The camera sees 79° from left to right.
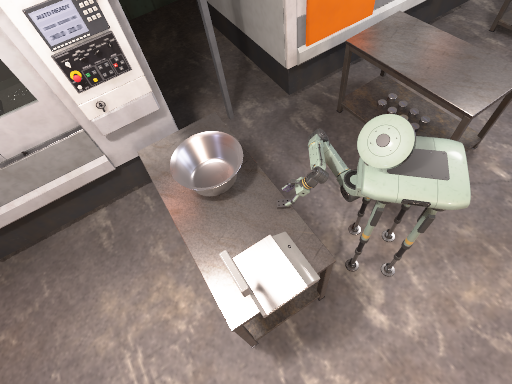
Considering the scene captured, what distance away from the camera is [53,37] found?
1.61 meters

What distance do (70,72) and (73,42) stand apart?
0.17 m

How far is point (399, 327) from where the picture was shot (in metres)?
2.05

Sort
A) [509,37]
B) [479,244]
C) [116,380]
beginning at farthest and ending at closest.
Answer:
[509,37] > [479,244] > [116,380]

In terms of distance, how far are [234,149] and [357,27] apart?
209.9 centimetres

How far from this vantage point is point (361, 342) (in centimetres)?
203.3

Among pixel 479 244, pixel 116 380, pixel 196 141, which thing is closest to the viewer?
pixel 196 141

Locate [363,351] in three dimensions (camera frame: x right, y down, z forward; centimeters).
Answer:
(69.9, 103.8, 200.5)

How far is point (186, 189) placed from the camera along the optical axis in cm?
190.8

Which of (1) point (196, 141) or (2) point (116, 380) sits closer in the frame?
(1) point (196, 141)

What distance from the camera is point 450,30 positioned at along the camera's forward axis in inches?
143.81

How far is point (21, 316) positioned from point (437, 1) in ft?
16.73

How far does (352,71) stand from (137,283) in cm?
307.7

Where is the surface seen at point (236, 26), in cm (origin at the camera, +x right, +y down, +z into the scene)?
(-22.4, -190.0, 353.8)

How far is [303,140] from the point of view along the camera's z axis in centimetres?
301.2

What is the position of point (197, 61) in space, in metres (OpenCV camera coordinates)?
(-0.741, -1.654, 3.904)

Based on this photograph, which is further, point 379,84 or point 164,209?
point 379,84

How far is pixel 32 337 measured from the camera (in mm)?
2298

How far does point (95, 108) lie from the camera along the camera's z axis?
2.01 meters

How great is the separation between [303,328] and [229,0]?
325.7 cm

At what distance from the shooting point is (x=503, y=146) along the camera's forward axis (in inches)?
106.78

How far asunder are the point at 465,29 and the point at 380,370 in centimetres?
386.4

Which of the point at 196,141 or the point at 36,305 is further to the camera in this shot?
the point at 36,305
